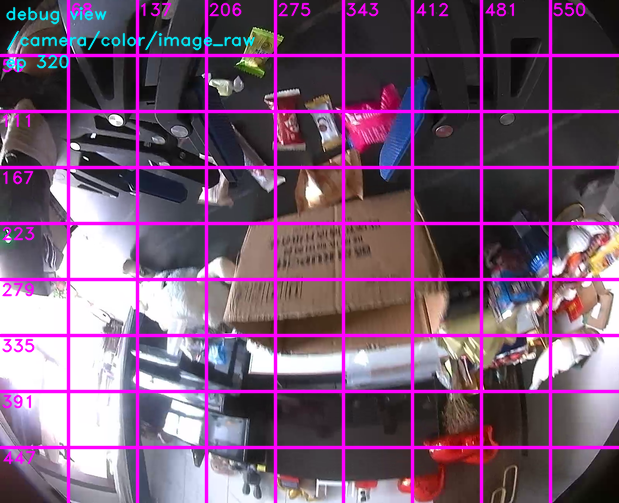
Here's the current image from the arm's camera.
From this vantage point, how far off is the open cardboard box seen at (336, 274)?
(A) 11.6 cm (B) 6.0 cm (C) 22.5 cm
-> (C)
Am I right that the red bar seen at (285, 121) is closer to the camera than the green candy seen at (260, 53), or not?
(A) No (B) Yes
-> (A)
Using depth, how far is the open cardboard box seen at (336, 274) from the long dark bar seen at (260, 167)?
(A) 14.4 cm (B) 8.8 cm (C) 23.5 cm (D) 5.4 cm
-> (A)
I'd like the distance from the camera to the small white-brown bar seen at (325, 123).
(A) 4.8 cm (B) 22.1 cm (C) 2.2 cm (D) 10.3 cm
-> (B)
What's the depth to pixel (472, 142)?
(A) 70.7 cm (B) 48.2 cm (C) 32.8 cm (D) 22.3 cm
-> (D)
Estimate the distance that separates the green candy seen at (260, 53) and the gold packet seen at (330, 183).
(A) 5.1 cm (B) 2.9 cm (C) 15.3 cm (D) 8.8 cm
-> (C)
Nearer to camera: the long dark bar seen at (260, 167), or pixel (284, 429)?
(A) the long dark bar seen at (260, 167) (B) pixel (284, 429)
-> (A)
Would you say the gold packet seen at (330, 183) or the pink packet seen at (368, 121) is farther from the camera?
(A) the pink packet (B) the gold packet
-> (B)
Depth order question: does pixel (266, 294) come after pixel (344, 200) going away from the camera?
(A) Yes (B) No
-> (B)
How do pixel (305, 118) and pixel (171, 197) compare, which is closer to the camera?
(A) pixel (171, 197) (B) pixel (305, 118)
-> (A)
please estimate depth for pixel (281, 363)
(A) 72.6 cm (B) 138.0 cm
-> (B)
